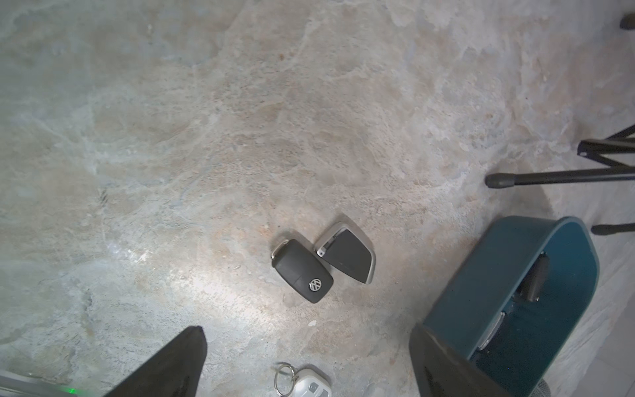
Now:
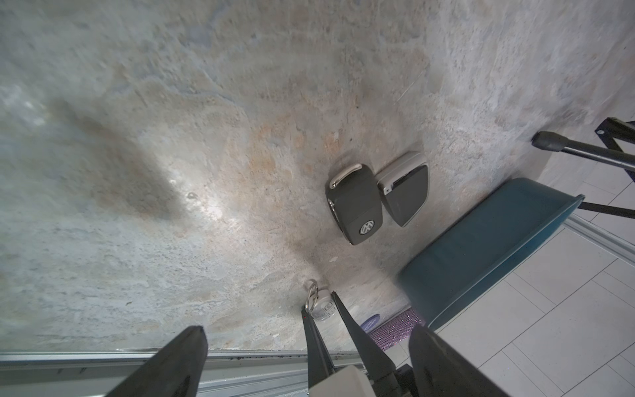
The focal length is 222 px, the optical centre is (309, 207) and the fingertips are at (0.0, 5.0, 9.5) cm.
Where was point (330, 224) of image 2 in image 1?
[292, 288]
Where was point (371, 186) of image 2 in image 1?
[300, 252]
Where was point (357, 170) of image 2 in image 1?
[286, 243]
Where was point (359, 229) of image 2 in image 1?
[308, 287]
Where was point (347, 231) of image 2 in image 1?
[298, 290]
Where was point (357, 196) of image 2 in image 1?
[292, 261]
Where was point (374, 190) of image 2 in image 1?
[306, 255]
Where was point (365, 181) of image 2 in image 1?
[293, 249]
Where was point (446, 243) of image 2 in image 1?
[450, 299]
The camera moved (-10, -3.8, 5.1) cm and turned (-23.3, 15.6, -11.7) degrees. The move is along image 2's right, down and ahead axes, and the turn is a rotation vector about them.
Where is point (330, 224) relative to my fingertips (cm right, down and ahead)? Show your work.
Match in image 1: (292, 288)
Lens distortion: small
Corrected for the turn = (292, 288) rotated by (23.3, -15.6, 11.7) degrees = (223, 185)
Parallax in x = 223 − 330 = -107 px
Pixels from centre = 223 − 309 = -86 px
Depth = (focal length × move right − pixels from centre × move ahead) / parallax = (222 × (-10) − (-86) × 5.1) / (-107) = (-2220 − (-438.6)) / (-107) = -1781.4 / (-107) = 16.6 cm
Right of the camera ≈ 1.6 cm
Down from the camera ≈ 1.1 cm
Offset = (right, down, depth) − fingertips = (1.6, 1.1, 16.6) − (0.0, 5.0, 9.5) = (1.6, -3.9, 7.1) cm
Would closing now pinch that exact spot? no
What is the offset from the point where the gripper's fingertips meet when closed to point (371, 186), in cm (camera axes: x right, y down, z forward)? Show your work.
Match in image 1: (300, 252)
Lens distortion: small
Corrected for the turn = (300, 252) rotated by (23.3, -15.6, 11.7) degrees = (237, 151)
Parallax in x = 237 − 371 = -134 px
Pixels from centre = 237 − 309 = -72 px
Depth = (focal length × move right − pixels from centre × move ahead) / parallax = (222 × (-10) − (-72) × 5.1) / (-134) = (-2220 − (-367.2)) / (-134) = -1852.8 / (-134) = 13.8 cm
Right of the camera = (x − centre x) × depth / focal length = (371 − 309) × 13.8 / 222 = 3.9 cm
Down from the camera = (y − centre y) × depth / focal length = (186 − 207) × 13.8 / 222 = -1.3 cm
Offset = (right, down, depth) − fingertips = (3.9, -1.3, 13.8) − (0.0, 5.0, 9.5) = (3.9, -6.3, 4.3) cm
Would closing now pinch that exact spot? no
